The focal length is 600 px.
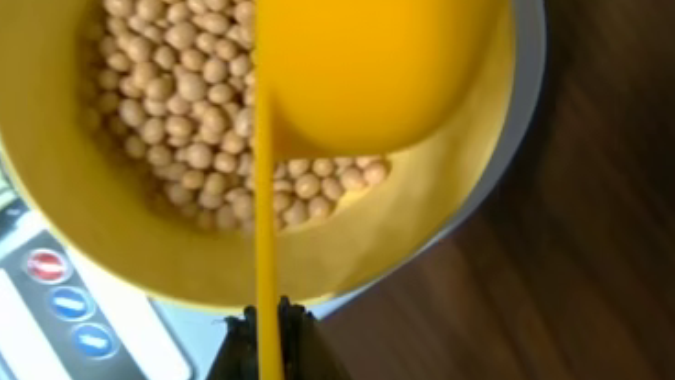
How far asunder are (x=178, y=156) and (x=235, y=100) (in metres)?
0.022

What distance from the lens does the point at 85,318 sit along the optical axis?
187mm

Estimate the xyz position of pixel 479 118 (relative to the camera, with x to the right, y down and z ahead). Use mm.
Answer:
(30, -16, 134)

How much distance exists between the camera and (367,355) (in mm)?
217

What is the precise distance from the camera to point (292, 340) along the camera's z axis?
8.2 cm

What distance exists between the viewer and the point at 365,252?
142mm

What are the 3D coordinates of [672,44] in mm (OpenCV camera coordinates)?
(119, -53, 229)

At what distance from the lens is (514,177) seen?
0.731 feet

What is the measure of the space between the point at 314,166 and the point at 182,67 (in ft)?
0.151

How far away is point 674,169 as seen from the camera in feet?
0.752

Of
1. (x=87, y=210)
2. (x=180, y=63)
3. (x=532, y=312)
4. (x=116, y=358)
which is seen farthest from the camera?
(x=532, y=312)

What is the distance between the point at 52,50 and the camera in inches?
5.68

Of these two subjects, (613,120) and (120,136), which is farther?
(613,120)

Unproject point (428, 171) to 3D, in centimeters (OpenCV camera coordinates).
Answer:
(2.1, -0.5, 14.7)

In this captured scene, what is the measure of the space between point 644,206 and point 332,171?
0.125 m

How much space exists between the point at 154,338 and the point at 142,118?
7.4 centimetres

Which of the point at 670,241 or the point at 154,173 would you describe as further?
the point at 670,241

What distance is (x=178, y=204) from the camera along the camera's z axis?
16.3cm

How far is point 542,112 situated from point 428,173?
9.5cm

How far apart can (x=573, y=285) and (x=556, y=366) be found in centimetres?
2.9

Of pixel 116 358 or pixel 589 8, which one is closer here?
pixel 116 358

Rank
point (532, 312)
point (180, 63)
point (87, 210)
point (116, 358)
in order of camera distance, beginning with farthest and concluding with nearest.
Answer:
point (532, 312), point (116, 358), point (180, 63), point (87, 210)

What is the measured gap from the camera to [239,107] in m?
0.162
